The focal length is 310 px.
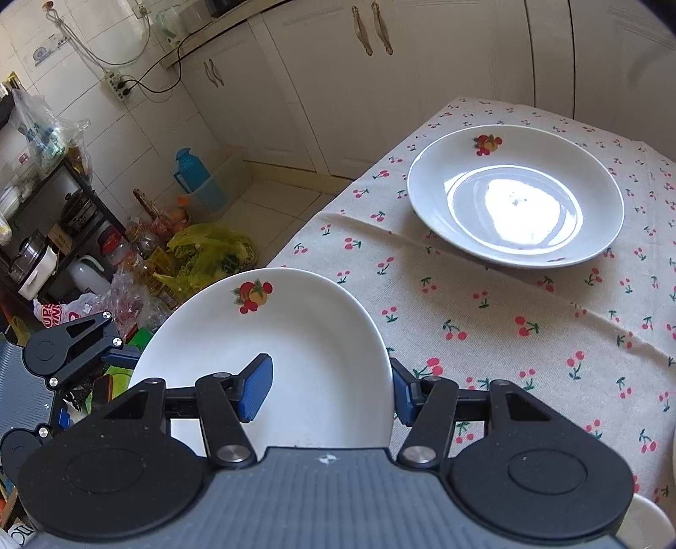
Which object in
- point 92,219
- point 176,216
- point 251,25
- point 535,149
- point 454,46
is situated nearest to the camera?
point 535,149

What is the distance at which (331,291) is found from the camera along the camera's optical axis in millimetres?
158

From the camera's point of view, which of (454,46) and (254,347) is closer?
(254,347)

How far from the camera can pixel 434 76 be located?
0.564 m

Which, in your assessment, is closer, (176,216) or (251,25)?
(251,25)

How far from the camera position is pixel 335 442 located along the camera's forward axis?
0.135 meters

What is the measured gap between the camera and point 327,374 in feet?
0.510

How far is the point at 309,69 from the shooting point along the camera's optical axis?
2.549 ft

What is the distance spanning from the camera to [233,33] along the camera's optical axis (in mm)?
787

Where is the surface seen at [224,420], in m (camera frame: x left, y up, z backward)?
(0.025, -0.032, -0.069)

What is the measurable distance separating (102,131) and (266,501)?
5.593ft

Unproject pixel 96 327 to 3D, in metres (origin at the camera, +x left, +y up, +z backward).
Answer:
(0.176, -0.028, -0.191)

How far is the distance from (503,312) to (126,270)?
1.305 metres

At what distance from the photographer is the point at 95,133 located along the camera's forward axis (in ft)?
3.496

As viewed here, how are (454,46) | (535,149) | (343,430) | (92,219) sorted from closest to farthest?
(343,430), (535,149), (454,46), (92,219)

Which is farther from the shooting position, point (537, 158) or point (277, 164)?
point (277, 164)

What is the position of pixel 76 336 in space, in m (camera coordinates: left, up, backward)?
(0.187, -0.035, -0.178)

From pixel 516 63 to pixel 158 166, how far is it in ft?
5.216

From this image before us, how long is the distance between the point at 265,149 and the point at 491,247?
4.345 feet

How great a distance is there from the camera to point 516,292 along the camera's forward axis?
7.00 inches

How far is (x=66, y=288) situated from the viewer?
3.964 ft

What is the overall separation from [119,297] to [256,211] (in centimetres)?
71.6

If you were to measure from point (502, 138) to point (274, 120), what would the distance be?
107.4 cm
